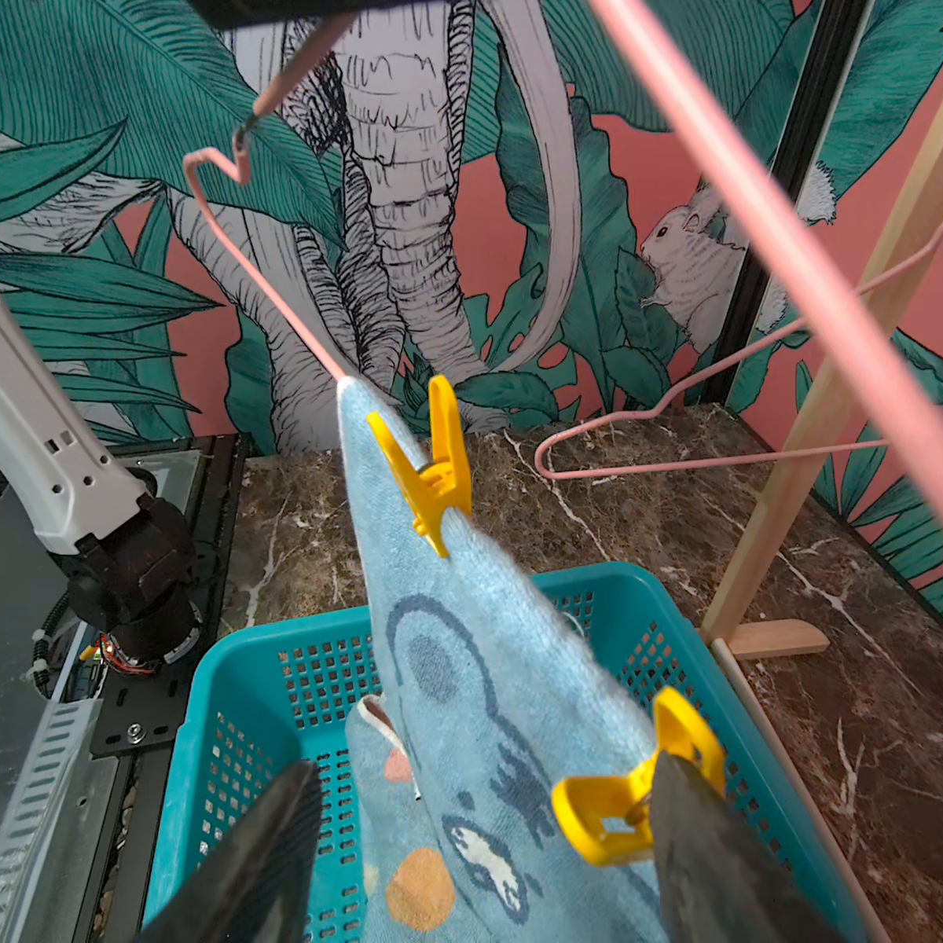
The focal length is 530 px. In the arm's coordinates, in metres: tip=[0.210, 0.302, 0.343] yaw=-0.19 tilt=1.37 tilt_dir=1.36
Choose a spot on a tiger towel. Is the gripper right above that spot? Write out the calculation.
Tiger towel: pixel (464, 635)
Spot straight below the gripper: below the image
Gap right in the image ≈ -0.002 m
Gap up in the image ≈ 0.063 m
Image right, in the arm's axes = (cos(yaw), sin(yaw)) = (cos(-0.19), sin(-0.19)) = (0.982, -0.189)
Image up, in the arm's axes = (-sin(yaw), cos(yaw)) = (0.189, 0.982)
Move = gap right · image right + gap up · image up = -0.002 · (0.982, -0.189) + 0.063 · (0.189, 0.982) = (0.010, 0.062) m
Goal = tip + move = (0.210, 0.302) + (0.010, 0.062) = (0.220, 0.364) m
Distance to move = √(0.010² + 0.062²) = 0.063 m
Lined up (within 0.02 m)? 0.063 ≥ 0.02, so no
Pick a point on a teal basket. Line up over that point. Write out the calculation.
Teal basket: pixel (284, 635)
Spot straight below the gripper: below the image
Gap right in the image ≈ -0.124 m
Gap up in the image ≈ 0.193 m
Image right, in the arm's axes = (cos(yaw), sin(yaw)) = (cos(-0.19), sin(-0.19)) = (0.982, -0.189)
Image up, in the arm's axes = (-sin(yaw), cos(yaw)) = (0.189, 0.982)
Move = gap right · image right + gap up · image up = -0.124 · (0.982, -0.189) + 0.193 · (0.189, 0.982) = (-0.085, 0.213) m
Goal = tip + move = (0.210, 0.302) + (-0.085, 0.213) = (0.125, 0.515) m
Distance to move = √((-0.085)² + 0.213²) = 0.229 m
Lined up before the move (within 0.02 m)? 0.229 ≥ 0.02, so no
